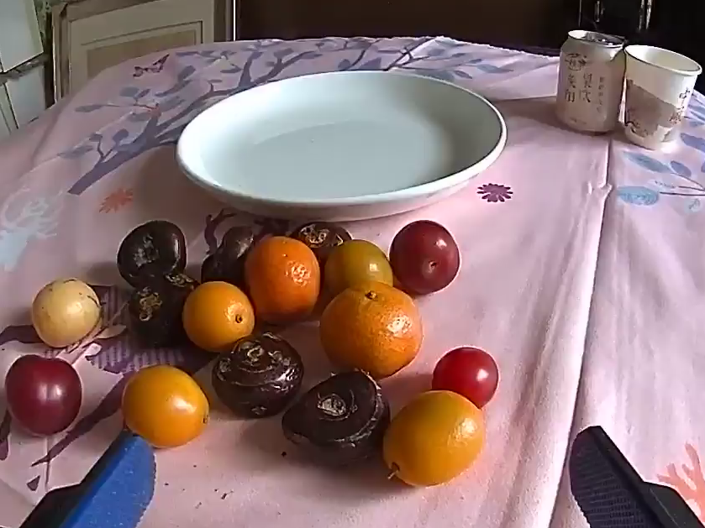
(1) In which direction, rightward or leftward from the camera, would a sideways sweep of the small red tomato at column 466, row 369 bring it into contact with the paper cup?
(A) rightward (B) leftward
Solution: (A)
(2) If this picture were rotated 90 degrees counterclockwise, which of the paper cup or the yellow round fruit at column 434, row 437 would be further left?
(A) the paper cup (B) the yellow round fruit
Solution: (A)
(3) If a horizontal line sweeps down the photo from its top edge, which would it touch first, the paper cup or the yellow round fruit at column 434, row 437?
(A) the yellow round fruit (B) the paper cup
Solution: (B)
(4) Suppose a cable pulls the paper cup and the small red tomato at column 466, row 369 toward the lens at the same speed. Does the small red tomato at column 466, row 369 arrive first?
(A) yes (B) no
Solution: (A)
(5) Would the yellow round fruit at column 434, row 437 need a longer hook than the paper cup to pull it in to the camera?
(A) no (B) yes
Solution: (A)
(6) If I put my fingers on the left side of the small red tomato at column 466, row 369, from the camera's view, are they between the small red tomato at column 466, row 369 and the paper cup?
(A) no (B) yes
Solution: (A)
